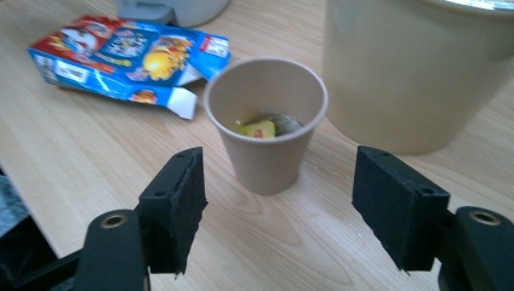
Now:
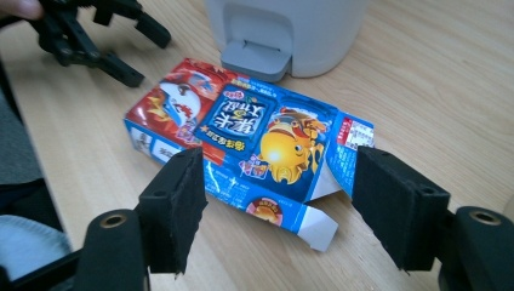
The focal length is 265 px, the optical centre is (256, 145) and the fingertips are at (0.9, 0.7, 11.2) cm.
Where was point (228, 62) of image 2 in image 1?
[122, 16]
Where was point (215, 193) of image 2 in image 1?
[106, 92]
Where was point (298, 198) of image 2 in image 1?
[169, 85]
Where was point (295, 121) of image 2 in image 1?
[170, 43]
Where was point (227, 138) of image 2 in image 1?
[116, 59]
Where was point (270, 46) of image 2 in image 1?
[157, 4]
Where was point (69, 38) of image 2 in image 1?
out of view
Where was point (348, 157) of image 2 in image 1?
[207, 57]
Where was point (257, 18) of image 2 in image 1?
out of view
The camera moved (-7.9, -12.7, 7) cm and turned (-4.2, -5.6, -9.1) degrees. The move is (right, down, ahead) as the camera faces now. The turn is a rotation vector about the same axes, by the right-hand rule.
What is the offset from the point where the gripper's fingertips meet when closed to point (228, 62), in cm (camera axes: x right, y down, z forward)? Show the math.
In image 1: (122, 16)
Lens distortion: small
Corrected for the turn = (122, 16) rotated by (4.2, 5.6, 9.1) degrees = (171, -21)
Shift in y = -21 - 62 = -83 px
Pixels from centre = -21 - 145 = -166 px
Depth = (focal length * move down - pixels from centre * move ahead) / shift = (265 * (-12.7) - (-166) * 7) / (-83) = (-3365.5 - (-1162)) / (-83) = -2203.5 / (-83) = 26.5 cm
Right of the camera = (x - centre x) * depth / focal length = (228 - 256) * 26.5 / 265 = -2.8 cm
Down from the camera = (y - centre y) * depth / focal length = (62 - 145) * 26.5 / 265 = -8.3 cm
From the fingertips = (right, down, depth) - fingertips = (-2.8, -8.3, 26.5) - (0.9, 0.7, 11.2) = (-3.7, -9.0, 15.3) cm
Between the fingers? no
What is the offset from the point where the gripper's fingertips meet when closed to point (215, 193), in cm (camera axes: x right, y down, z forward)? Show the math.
In image 1: (106, 92)
Lens distortion: small
Corrected for the turn = (106, 92) rotated by (4.2, 5.6, 9.1) degrees = (147, 54)
Shift in y = 54 - 193 = -139 px
Pixels from centre = 54 - 145 = -91 px
Depth = (focal length * move down - pixels from centre * move ahead) / shift = (265 * (-12.7) - (-91) * 7) / (-139) = (-3365.5 - (-637)) / (-139) = -2728.5 / (-139) = 19.6 cm
Right of the camera = (x - centre x) * depth / focal length = (215 - 256) * 19.6 / 265 = -3.0 cm
Down from the camera = (y - centre y) * depth / focal length = (193 - 145) * 19.6 / 265 = 3.6 cm
From the fingertips = (right, down, depth) - fingertips = (-3.0, 3.6, 19.6) - (0.9, 0.7, 11.2) = (-3.9, 2.9, 8.4) cm
Between the fingers? no
